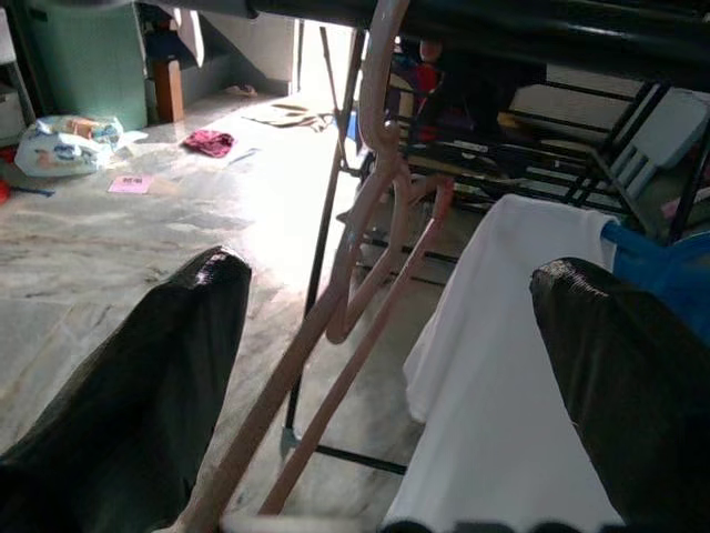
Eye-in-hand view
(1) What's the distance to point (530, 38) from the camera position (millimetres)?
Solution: 153
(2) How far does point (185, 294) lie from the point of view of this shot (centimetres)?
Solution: 7.6
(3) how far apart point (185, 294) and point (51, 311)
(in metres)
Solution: 1.336
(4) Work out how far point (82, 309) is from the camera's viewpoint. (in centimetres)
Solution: 119.5
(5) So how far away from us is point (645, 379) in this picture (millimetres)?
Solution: 66
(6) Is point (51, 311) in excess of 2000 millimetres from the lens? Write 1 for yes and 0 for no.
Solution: 0
